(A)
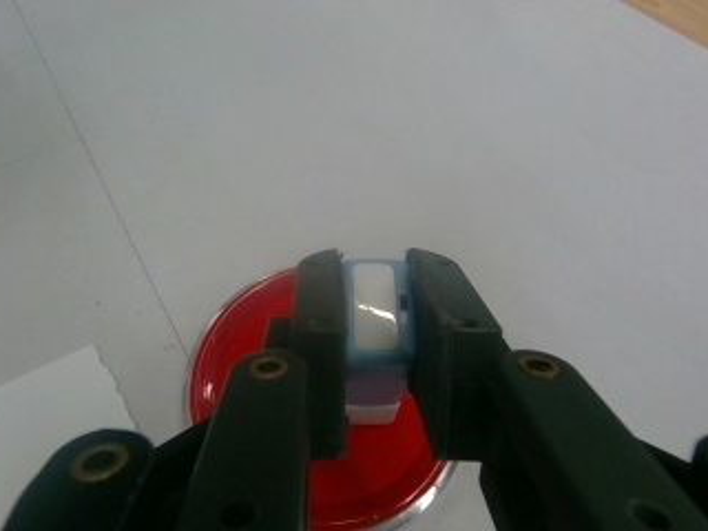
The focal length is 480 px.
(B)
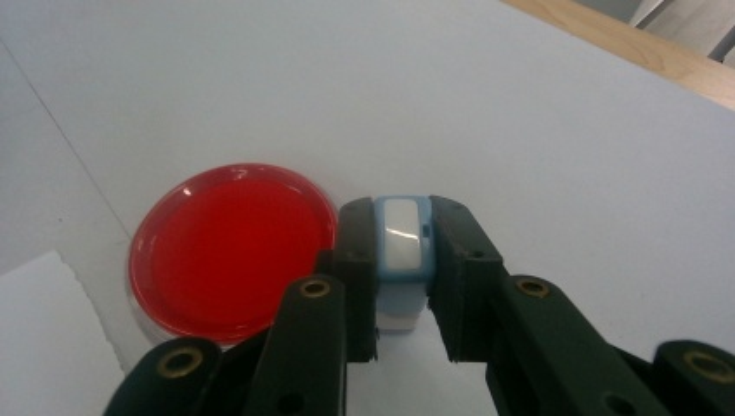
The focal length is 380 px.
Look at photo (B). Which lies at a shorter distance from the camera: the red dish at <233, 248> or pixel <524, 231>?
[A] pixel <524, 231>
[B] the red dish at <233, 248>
[B] the red dish at <233, 248>
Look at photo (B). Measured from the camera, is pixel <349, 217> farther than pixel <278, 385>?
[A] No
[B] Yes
[B] Yes
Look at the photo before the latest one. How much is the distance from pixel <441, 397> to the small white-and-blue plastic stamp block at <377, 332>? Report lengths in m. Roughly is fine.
0.02 metres
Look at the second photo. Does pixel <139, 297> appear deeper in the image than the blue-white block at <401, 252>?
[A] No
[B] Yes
[B] Yes
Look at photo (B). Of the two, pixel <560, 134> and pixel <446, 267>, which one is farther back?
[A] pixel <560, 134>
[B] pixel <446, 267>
[A] pixel <560, 134>
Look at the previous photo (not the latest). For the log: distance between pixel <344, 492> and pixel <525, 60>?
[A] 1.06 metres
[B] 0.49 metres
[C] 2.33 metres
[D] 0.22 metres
[D] 0.22 metres
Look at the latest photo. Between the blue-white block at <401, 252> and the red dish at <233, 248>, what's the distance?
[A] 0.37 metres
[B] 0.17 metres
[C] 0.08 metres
[C] 0.08 metres
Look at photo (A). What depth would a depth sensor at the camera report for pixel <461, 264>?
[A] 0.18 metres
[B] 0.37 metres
[A] 0.18 metres
